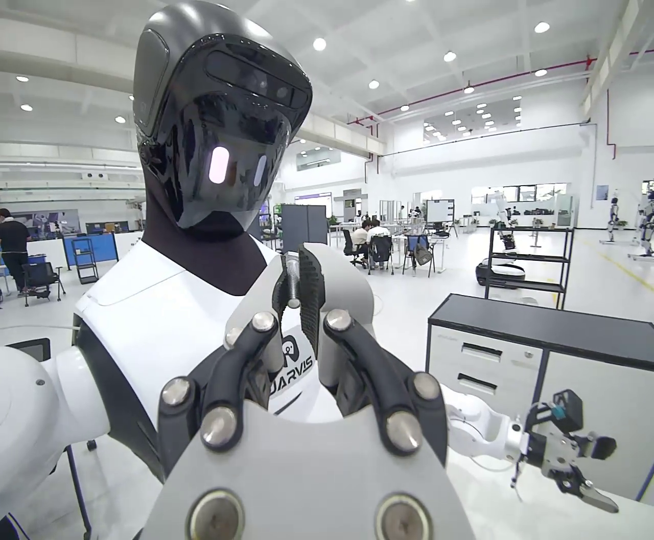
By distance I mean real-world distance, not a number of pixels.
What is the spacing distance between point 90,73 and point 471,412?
5153 mm

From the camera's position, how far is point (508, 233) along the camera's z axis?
2695 millimetres

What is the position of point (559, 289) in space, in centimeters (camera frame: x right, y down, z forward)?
(228.4, 24.2, 212.5)

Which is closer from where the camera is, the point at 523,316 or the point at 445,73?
the point at 523,316

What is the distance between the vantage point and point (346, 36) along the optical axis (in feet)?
12.674

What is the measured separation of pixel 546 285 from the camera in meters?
2.250

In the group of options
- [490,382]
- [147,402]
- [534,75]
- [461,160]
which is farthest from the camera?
[461,160]

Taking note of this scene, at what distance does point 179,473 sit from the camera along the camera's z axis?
50 mm

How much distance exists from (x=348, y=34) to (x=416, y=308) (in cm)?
446.9

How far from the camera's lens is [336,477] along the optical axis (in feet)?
0.164

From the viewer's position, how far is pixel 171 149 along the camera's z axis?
23.5cm

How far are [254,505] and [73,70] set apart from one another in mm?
5054

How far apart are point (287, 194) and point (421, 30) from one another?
4036mm

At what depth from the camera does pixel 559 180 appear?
4.750m

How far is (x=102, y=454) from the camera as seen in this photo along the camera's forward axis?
1.433 metres

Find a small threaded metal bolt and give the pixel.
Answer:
(292, 279)

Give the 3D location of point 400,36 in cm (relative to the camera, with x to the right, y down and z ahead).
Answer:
(144.6, -380.0, 385.3)

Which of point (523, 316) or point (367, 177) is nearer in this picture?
point (523, 316)
